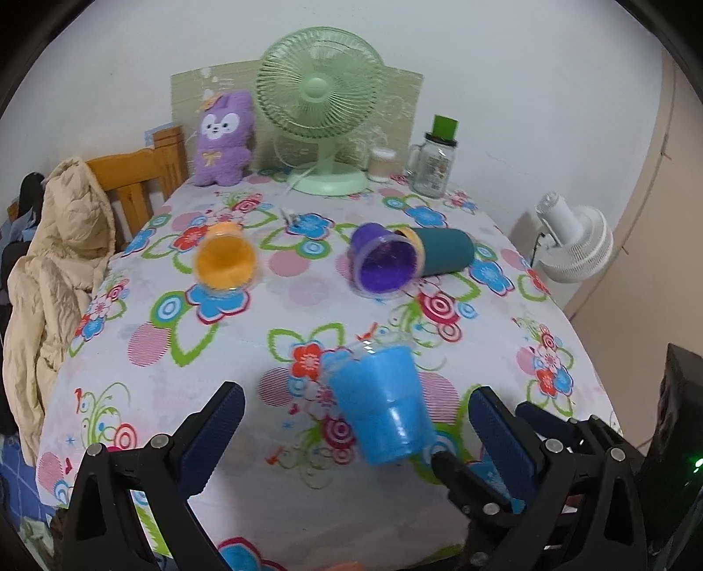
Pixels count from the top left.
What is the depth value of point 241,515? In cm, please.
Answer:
14.1
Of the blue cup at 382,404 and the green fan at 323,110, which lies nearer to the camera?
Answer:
blue cup
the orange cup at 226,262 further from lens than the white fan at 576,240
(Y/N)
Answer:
N
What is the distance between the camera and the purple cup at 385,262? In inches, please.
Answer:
13.2
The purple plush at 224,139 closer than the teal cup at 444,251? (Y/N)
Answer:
N
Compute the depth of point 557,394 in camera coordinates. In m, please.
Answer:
0.239
